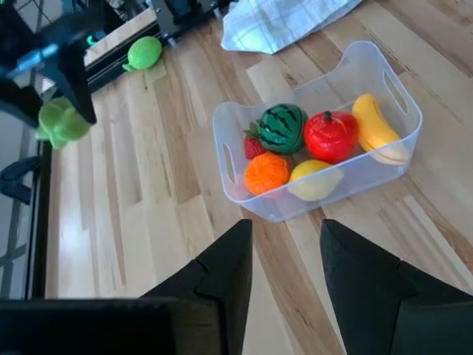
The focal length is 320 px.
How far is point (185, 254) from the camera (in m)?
0.39
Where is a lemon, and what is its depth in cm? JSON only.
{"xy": [312, 188], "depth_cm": 30.3}
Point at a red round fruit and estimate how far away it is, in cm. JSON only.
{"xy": [332, 129], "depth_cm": 32.5}
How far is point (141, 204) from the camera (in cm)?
46.0
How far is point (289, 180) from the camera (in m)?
0.34
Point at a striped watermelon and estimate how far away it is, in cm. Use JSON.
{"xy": [282, 121], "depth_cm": 34.5}
